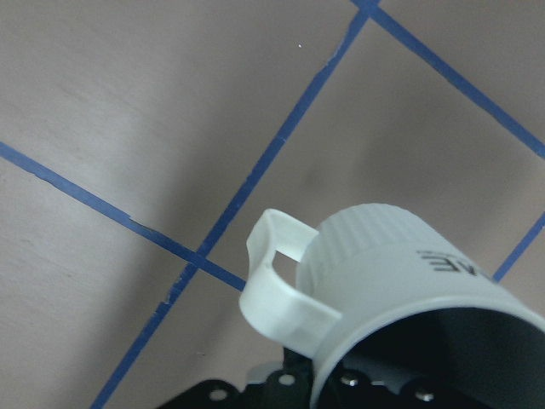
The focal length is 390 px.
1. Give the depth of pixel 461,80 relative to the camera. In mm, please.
311 millimetres.
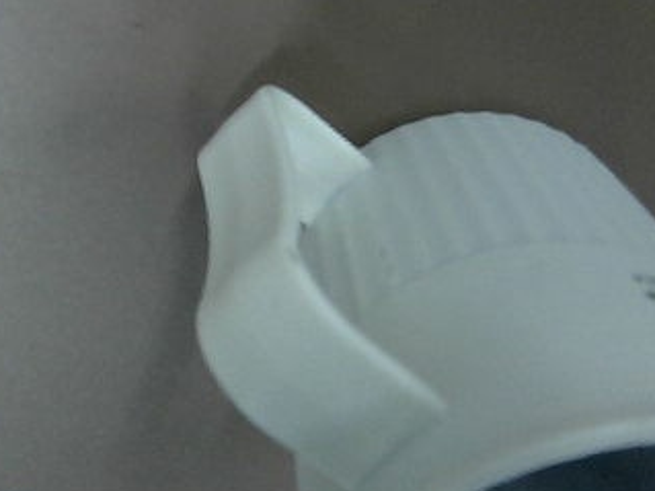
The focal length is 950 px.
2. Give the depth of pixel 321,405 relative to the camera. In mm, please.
124 millimetres.
